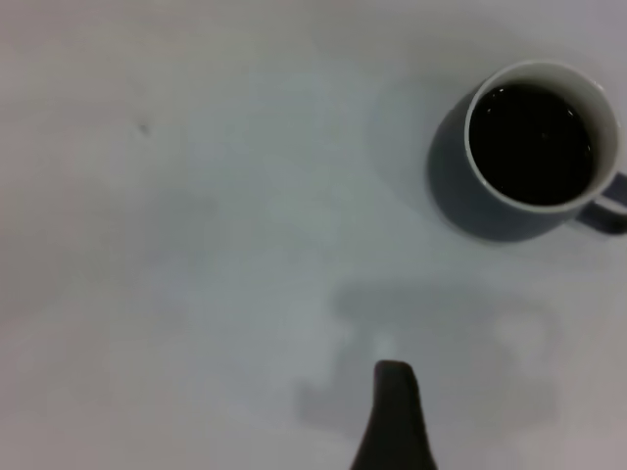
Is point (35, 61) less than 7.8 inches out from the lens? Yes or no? No.
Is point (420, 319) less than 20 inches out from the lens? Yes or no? Yes.
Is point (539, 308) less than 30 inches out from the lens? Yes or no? Yes.
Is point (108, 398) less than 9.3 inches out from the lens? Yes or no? No.
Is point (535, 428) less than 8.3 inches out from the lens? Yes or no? No.
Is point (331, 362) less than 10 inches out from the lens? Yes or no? No.
